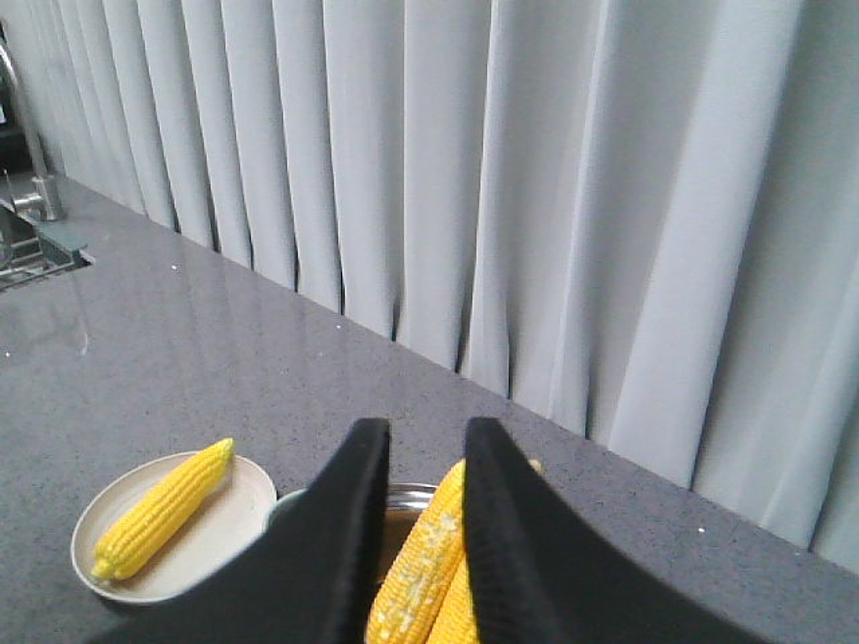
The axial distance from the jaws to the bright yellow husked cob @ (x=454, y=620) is 0.256 m.
